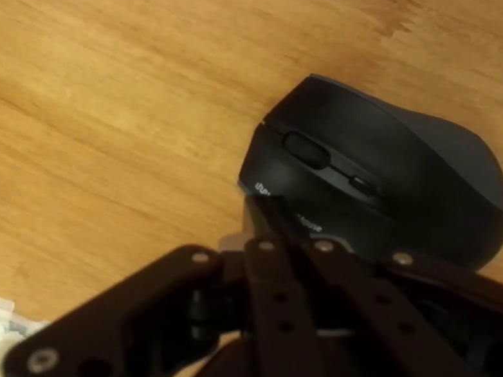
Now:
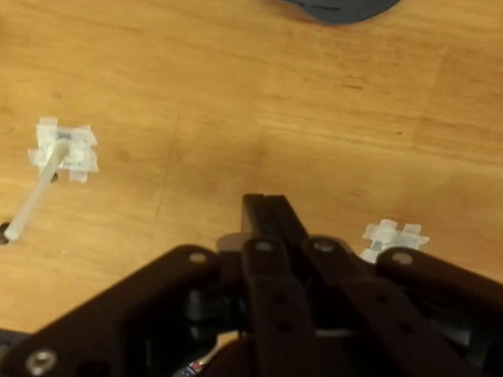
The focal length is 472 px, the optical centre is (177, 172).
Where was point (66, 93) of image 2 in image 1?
[35, 273]
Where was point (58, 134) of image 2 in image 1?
[11, 325]
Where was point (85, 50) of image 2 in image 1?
[73, 225]
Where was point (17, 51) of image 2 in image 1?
out of view
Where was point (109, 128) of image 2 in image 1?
hidden
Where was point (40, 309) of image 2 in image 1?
out of view
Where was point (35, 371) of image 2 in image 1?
on the gripper
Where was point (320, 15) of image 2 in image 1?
hidden
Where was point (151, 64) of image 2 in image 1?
hidden
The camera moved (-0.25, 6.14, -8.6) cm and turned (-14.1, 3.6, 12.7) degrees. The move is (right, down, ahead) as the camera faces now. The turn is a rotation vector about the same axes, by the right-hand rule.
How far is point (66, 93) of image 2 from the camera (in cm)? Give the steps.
Match in image 1: (35, 273)
Lens distortion: small
With the camera's turn undone = (35, 273) rotated by (14.1, -3.6, -12.7) degrees = (20, 189)
Shift in y = 189 - 93 = 96 px
Pixels from centre = 189 - 172 = 17 px
Depth = (focal length * move down - pixels from centre * move ahead) / shift = (472 * 6.14 - 17 * (-8.6)) / 96 = (2898.08 - (-146.2)) / 96 = 3044.28 / 96 = 31.7 cm
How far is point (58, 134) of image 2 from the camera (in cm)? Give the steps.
Match in image 1: (11, 325)
Lens distortion: small
With the camera's turn undone = (11, 325) rotated by (14.1, -3.6, -12.7) degrees = (12, 241)
Shift in y = 241 - 134 = 107 px
Pixels from centre = 241 - 172 = 69 px
Depth = (focal length * move down - pixels from centre * move ahead) / shift = (472 * 6.14 - 69 * (-8.6)) / 107 = (2898.08 - (-593.4)) / 107 = 3491.48 / 107 = 32.6 cm
